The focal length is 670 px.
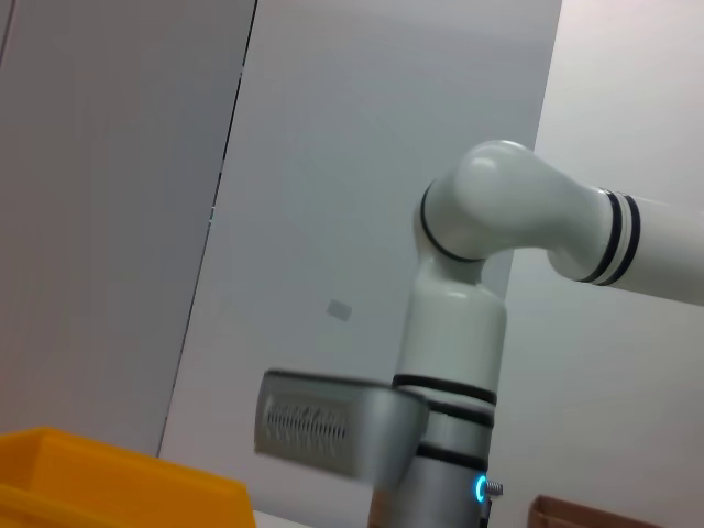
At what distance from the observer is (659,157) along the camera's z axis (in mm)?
2516

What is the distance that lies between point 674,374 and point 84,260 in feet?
8.065

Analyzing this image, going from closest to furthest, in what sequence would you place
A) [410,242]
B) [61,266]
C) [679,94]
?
[61,266]
[410,242]
[679,94]

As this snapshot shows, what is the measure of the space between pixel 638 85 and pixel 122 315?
2.362m

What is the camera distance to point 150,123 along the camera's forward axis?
0.726 metres

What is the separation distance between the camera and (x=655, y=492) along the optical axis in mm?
2547

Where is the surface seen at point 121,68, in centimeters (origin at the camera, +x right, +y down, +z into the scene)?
(-21.9, -19.5, 66.3)

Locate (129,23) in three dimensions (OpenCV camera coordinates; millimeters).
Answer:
(-211, -239, 664)

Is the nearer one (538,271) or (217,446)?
(217,446)

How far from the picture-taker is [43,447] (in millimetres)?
540

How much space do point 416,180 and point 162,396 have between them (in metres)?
0.427

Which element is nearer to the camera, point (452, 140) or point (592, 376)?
point (452, 140)

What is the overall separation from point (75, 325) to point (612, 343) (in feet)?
7.677

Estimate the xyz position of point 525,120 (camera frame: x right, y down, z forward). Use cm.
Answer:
(22.7, -18.5, 84.7)

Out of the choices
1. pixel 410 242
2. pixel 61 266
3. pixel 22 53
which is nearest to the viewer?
pixel 22 53

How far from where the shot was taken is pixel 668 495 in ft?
8.335

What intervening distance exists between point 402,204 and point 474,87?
0.574 feet

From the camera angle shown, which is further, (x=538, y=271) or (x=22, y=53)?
(x=538, y=271)

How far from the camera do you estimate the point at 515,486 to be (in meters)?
2.617

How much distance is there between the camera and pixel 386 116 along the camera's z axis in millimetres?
876

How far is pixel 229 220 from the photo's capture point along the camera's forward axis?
89.8 cm

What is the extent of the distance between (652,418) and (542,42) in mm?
2119

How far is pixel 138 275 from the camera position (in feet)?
2.469
